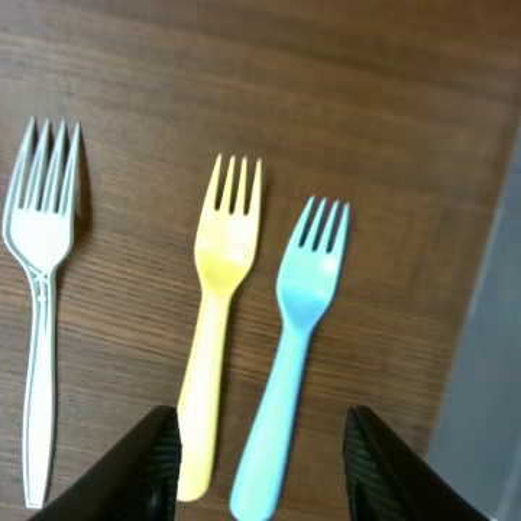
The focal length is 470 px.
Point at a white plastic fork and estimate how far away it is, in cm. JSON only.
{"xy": [42, 194], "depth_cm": 19.2}
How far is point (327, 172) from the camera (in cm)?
20.1
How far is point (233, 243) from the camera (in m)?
0.20
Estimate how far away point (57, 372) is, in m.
0.21
